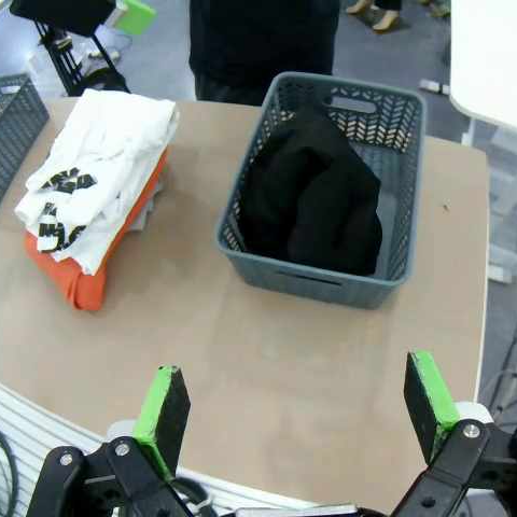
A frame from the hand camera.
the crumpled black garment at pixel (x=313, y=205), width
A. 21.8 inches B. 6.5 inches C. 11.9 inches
B. 6.5 inches
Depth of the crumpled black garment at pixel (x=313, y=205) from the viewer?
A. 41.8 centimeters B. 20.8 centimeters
A. 41.8 centimeters
